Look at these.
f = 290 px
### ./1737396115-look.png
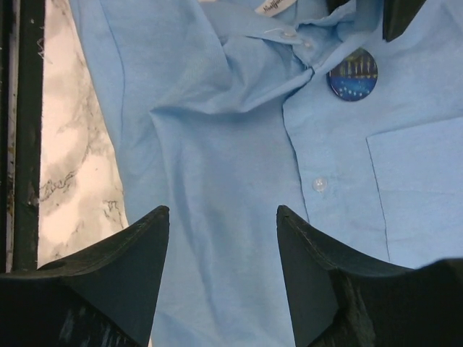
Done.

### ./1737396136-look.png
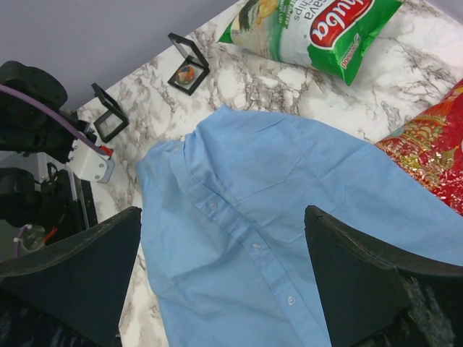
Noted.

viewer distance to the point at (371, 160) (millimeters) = 342
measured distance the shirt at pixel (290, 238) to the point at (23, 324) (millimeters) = 307
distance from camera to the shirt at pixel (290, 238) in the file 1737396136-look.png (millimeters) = 346
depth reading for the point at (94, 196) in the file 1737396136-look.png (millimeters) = 572
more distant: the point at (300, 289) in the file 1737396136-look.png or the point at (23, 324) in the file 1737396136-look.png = point at (300, 289) in the file 1737396136-look.png
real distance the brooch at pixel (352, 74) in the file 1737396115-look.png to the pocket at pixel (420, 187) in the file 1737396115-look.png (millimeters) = 107
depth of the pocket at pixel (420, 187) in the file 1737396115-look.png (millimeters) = 228
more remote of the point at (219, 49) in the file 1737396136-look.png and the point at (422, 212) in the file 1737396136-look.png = point at (219, 49) in the file 1737396136-look.png
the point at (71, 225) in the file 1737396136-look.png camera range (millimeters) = 556
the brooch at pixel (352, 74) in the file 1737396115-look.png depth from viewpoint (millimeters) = 232
